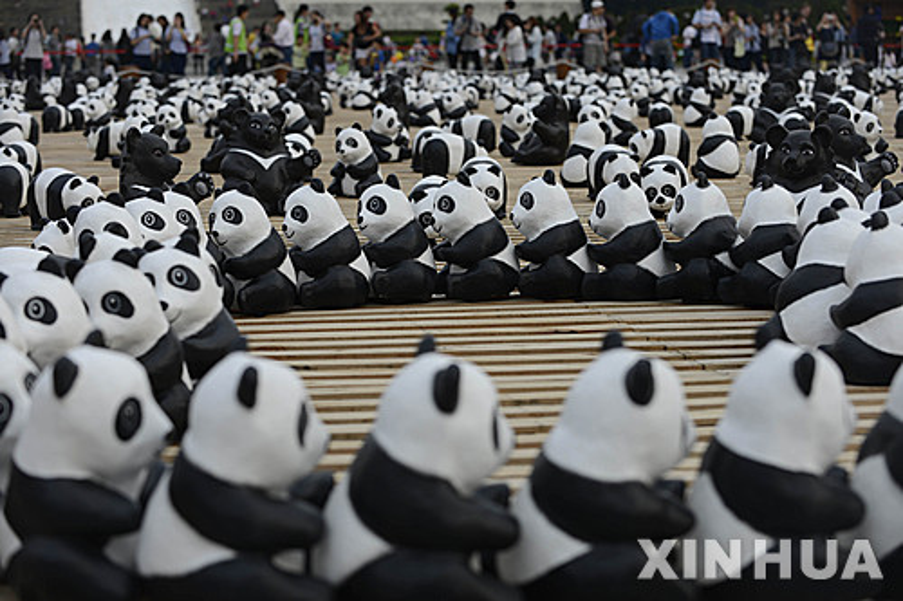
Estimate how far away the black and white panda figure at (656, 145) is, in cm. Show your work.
Edges: (629, 145), (690, 145)
Actual span ≈ 39.2 cm
Apparent span = 690 - 629 = 61 px
Focal length ≈ 1300 px
Depth = focal length * actual span / apparent span = 1300 * 39.2 / 61 = 835.4 cm
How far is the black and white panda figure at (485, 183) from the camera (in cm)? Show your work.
Edges: (465, 162), (506, 215)
Actual span ≈ 31.0 cm
Apparent span = sqrt((506 - 465)^2 + (215 - 162)^2) = 67 px
Depth = focal length * actual span / apparent span = 1300 * 31.0 / 67 = 601.5 cm
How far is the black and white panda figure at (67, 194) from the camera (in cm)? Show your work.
Edges: (28, 214), (98, 178)
Actual span ≈ 37.1 cm
Apparent span = sqrt((98 - 28)^2 + (214 - 178)^2) = 79 px
Depth = focal length * actual span / apparent span = 1300 * 37.1 / 79 = 610.5 cm
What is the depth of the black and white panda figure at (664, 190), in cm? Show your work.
Edges: (661, 155), (661, 218)
Actual span ≈ 31.0 cm
Apparent span = 218 - 155 = 63 px
Depth = focal length * actual span / apparent span = 1300 * 31.0 / 63 = 639.7 cm
